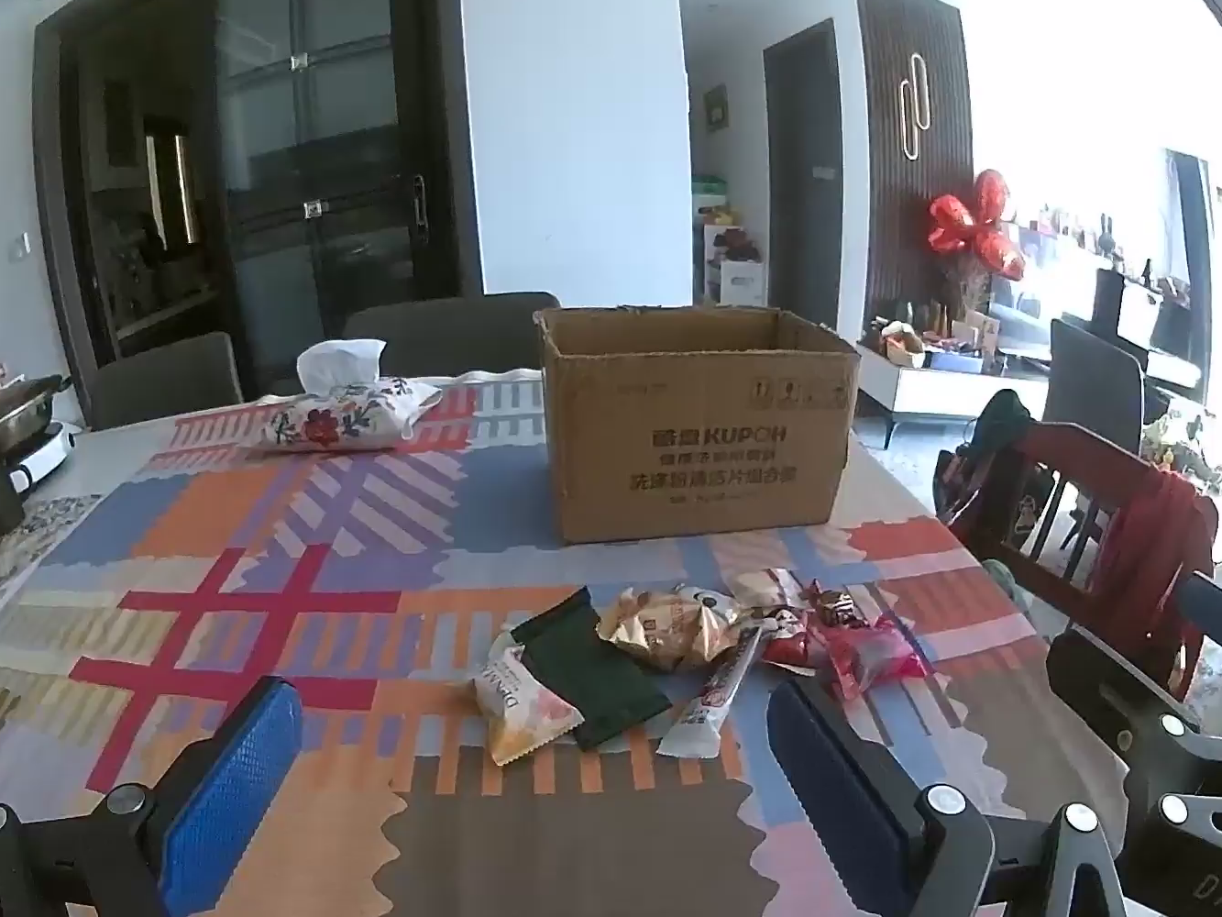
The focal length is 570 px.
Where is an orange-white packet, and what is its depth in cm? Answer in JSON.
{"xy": [520, 705], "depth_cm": 27.7}
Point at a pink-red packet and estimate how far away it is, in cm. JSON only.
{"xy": [873, 659], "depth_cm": 27.6}
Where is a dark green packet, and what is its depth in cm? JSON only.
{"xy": [588, 668], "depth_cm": 30.1}
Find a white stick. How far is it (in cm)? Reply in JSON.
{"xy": [712, 705], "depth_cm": 27.0}
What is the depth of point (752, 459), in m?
0.395
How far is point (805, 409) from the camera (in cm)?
37.1
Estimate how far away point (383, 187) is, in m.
1.406
